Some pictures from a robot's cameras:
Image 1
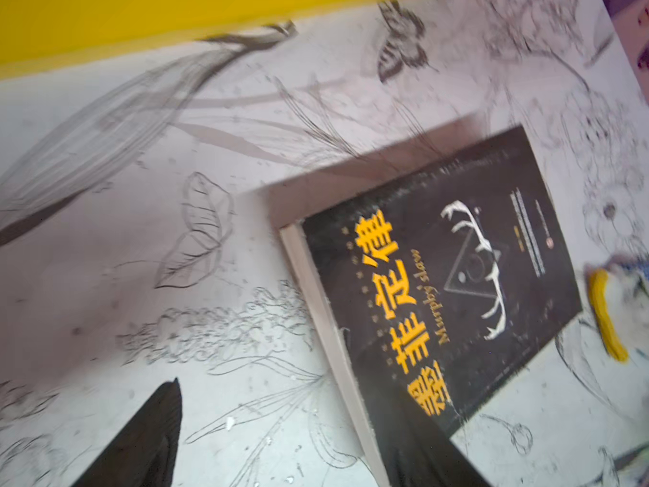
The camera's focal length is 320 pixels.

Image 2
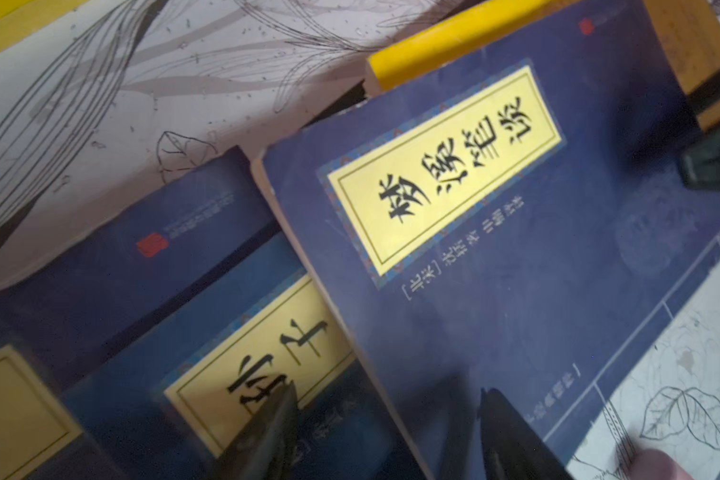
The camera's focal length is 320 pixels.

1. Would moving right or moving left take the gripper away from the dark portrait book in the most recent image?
left
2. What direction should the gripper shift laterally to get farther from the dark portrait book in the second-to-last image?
left
